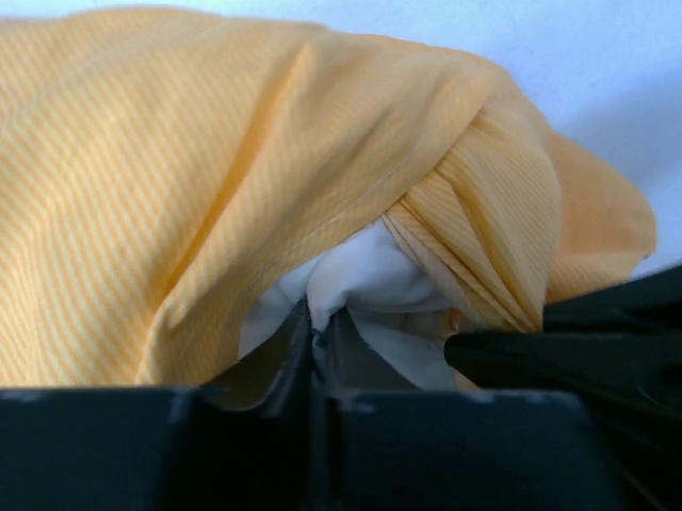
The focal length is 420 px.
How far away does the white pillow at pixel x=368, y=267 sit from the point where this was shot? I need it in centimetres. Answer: 12.3
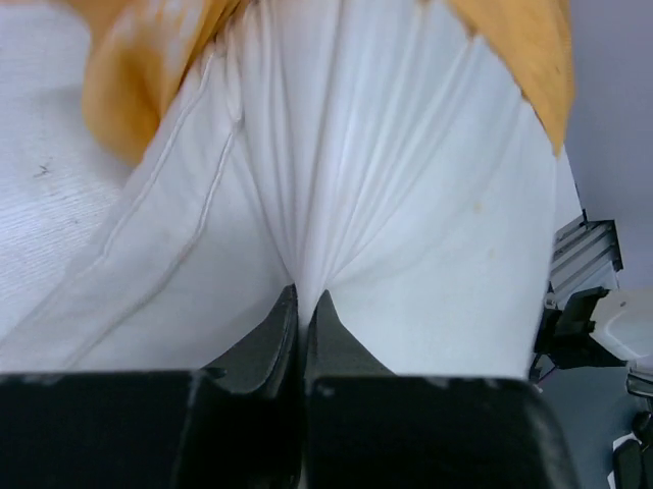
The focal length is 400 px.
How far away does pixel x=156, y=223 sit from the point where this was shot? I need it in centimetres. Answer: 25.6
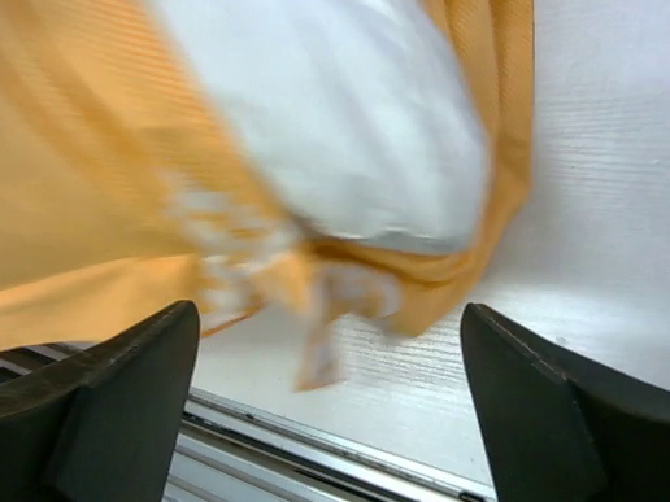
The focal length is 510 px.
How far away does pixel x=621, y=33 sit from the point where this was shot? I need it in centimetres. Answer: 25.0
